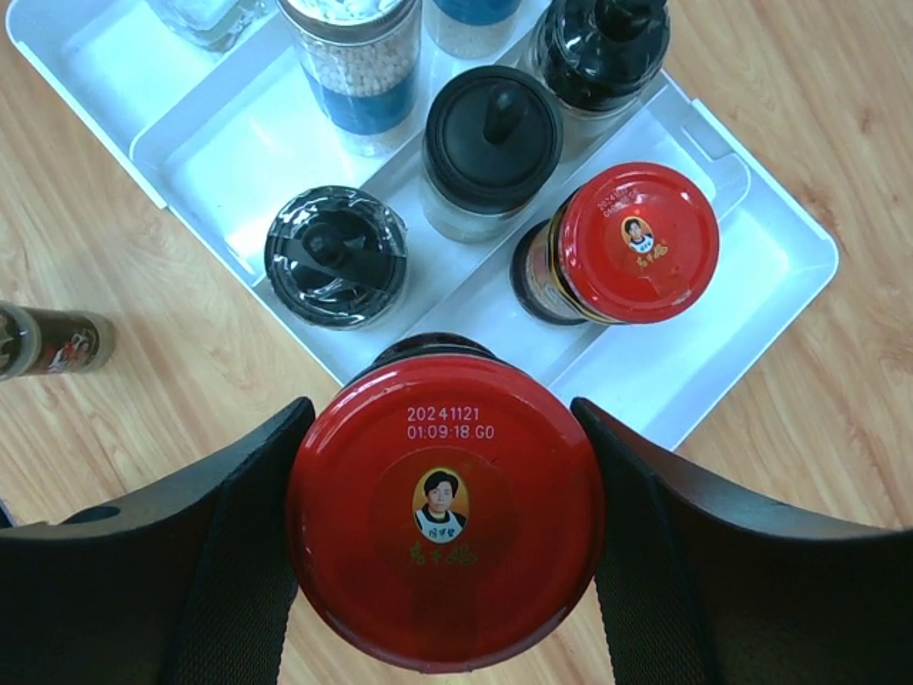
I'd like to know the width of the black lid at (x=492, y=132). About 6.0 cm.
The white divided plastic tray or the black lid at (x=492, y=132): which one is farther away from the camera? The white divided plastic tray.
